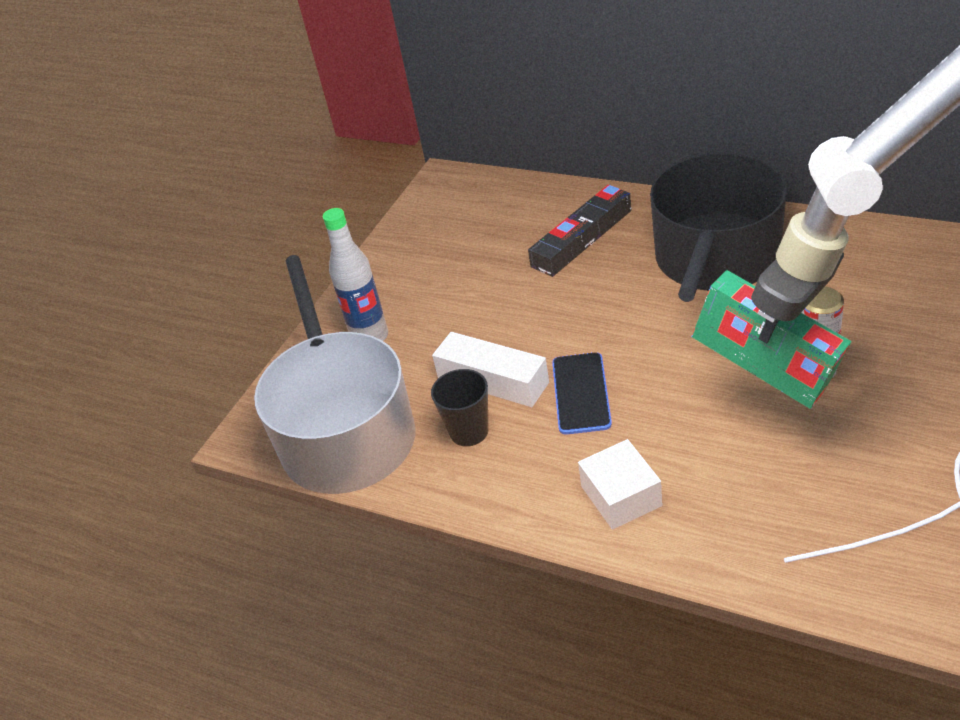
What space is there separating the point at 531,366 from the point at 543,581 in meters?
0.95

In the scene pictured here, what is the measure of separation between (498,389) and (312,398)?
0.902ft

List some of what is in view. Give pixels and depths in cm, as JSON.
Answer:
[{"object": "bottle", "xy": [353, 280], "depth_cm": 154.4}, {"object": "block", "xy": [495, 366], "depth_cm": 148.6}]

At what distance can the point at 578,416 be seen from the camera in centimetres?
145.2

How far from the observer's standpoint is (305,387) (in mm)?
1529

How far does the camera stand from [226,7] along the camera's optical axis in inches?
187.16

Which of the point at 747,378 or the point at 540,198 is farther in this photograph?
the point at 540,198

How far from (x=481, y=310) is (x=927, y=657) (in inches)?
31.87

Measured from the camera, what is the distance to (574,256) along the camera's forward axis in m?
1.71

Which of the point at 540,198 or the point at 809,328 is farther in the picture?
the point at 540,198

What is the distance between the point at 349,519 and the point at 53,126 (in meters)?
2.52

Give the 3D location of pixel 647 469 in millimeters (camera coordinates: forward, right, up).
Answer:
(1312, 207, -135)

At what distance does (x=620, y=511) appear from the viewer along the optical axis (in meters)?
1.30

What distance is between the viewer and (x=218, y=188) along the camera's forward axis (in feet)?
12.00

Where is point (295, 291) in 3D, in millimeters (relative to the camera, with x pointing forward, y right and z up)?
(1552, -270, 100)

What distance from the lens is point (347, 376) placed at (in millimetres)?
1543

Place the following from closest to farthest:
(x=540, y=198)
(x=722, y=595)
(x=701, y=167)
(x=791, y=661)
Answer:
(x=722, y=595), (x=701, y=167), (x=540, y=198), (x=791, y=661)

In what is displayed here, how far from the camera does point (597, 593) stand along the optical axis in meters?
2.25
